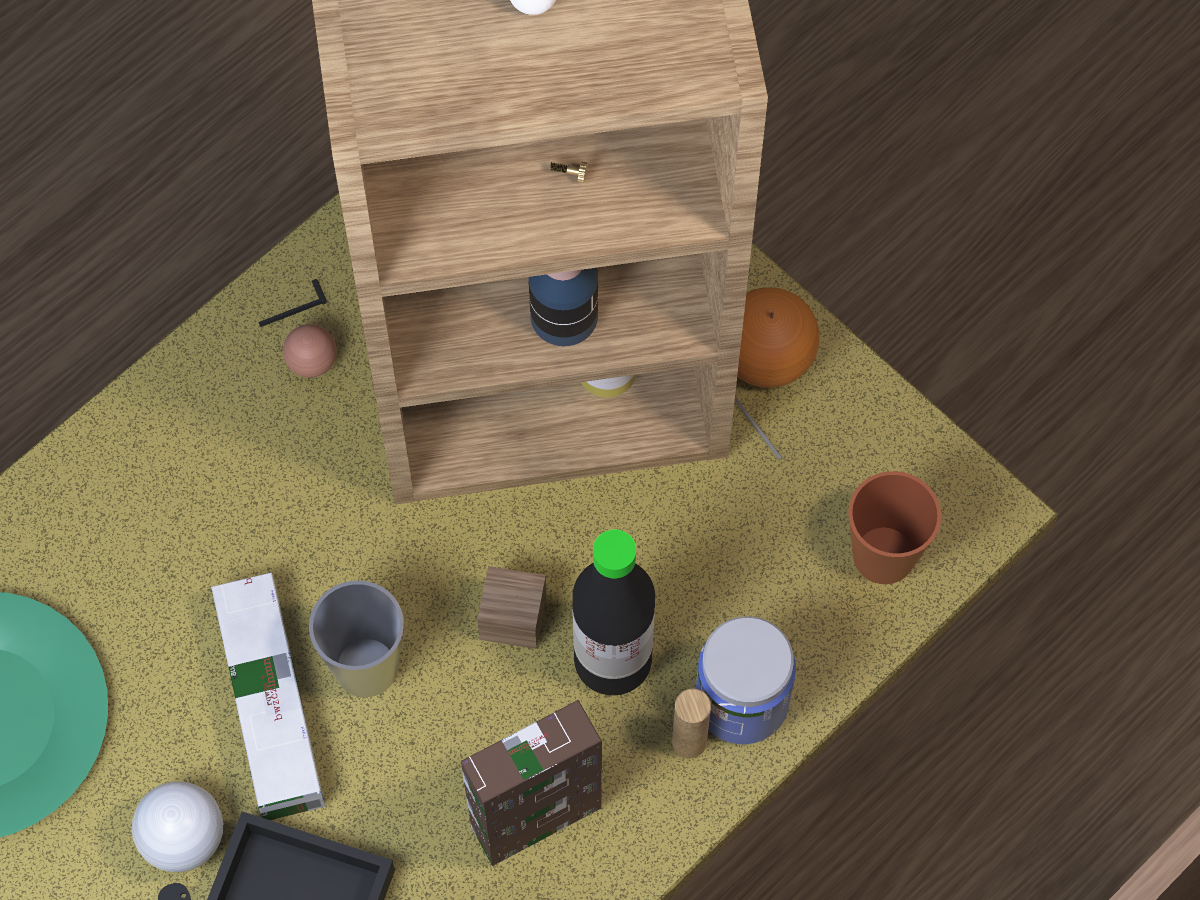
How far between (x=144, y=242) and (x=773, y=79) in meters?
0.735

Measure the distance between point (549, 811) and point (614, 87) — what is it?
585mm

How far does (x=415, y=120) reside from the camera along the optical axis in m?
1.674

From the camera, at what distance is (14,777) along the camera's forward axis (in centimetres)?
208.3

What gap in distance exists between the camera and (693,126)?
1880mm

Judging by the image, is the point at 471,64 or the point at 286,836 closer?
the point at 471,64

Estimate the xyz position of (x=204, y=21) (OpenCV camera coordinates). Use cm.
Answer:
(-45.6, -49.4, 318.7)

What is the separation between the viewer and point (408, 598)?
2.145 metres

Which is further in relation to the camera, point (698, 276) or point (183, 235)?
point (183, 235)

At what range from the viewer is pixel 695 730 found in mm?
2029

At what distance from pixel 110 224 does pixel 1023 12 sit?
1071 millimetres

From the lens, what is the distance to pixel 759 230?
3080 millimetres

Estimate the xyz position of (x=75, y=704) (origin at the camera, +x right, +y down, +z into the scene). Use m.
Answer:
(-0.398, 0.193, 2.100)

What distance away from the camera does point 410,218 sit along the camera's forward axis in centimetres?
185.1

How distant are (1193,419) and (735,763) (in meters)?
1.081

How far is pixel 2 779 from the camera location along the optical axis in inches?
82.00

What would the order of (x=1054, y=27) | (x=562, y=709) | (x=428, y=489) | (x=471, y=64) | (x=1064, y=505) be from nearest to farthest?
(x=471, y=64) < (x=562, y=709) < (x=428, y=489) < (x=1064, y=505) < (x=1054, y=27)
